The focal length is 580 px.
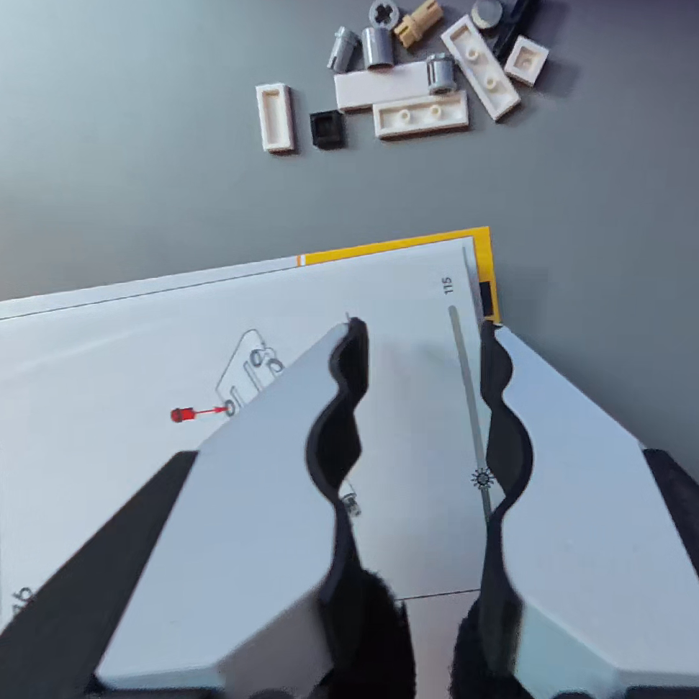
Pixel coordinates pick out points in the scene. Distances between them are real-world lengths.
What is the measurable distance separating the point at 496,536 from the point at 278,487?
1.30 inches

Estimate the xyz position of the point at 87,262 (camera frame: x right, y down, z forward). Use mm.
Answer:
(-75, -24, 187)

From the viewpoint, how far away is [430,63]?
0.480 feet

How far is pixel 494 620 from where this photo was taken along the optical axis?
7.5 cm

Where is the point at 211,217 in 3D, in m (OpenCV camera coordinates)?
(-0.037, -0.036, 0.174)

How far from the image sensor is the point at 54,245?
0.189 meters

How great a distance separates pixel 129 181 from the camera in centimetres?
18.0

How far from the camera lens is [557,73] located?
0.144 metres

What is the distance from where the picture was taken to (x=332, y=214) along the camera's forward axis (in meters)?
0.165

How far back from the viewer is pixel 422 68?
15.0 centimetres

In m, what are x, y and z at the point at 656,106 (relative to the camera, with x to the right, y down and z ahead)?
(0.076, -0.059, 0.138)

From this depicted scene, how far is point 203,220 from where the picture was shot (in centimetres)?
17.5

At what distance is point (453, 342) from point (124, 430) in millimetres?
104

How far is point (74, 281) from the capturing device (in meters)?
0.189
